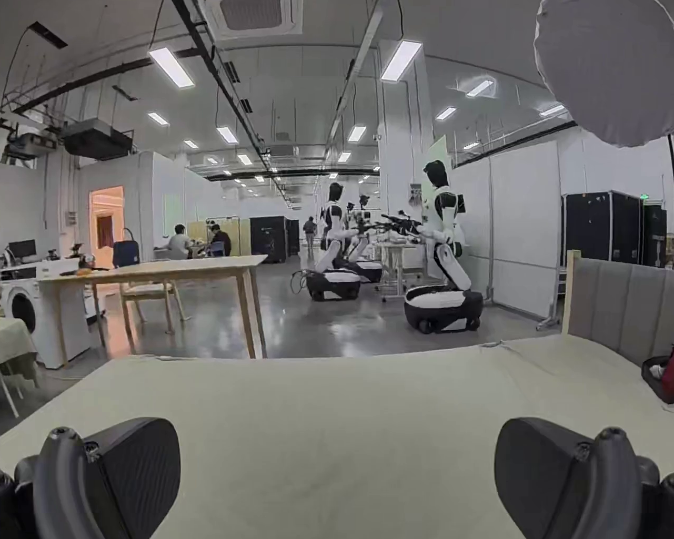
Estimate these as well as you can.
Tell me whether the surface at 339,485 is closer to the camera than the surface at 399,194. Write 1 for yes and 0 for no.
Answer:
1
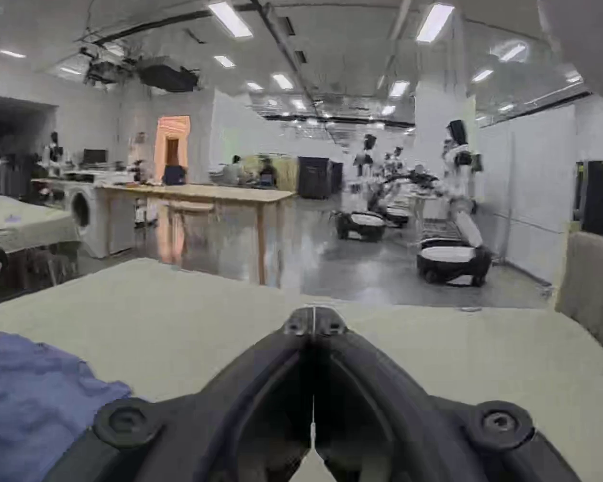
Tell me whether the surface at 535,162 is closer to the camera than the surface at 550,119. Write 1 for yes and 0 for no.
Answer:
0
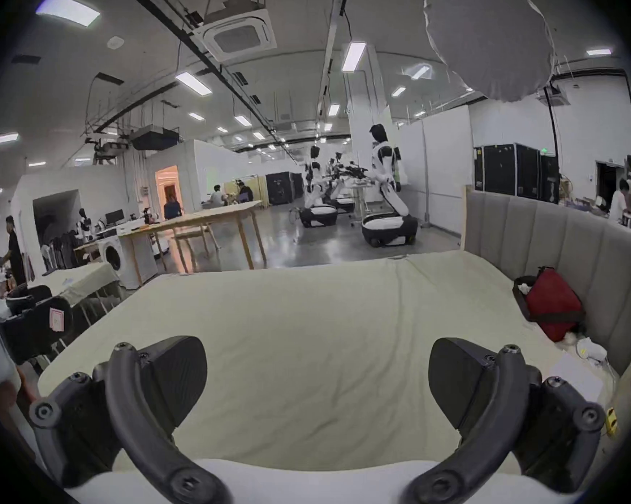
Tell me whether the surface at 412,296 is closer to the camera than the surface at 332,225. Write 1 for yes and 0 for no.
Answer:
1
